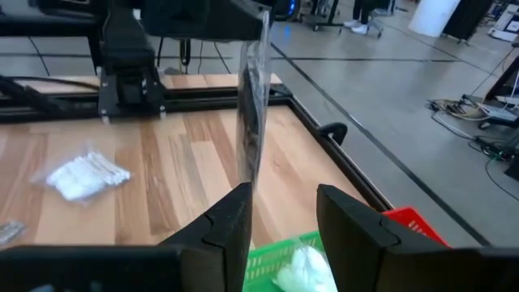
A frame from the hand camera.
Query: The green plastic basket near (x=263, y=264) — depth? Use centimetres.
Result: About 32.1 centimetres.
